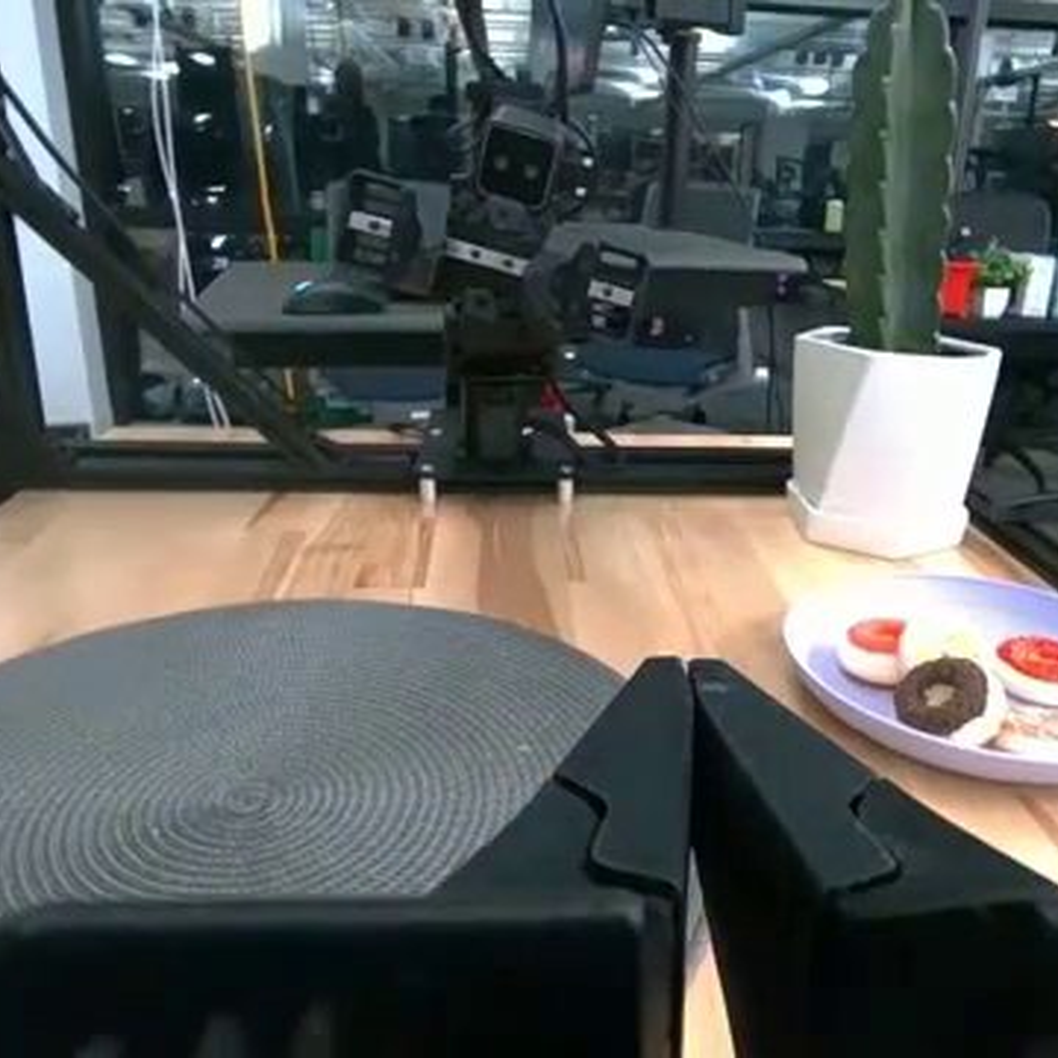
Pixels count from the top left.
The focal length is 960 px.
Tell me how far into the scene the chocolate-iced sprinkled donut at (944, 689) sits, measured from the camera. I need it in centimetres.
42.5
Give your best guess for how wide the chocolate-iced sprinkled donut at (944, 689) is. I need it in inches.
1.5
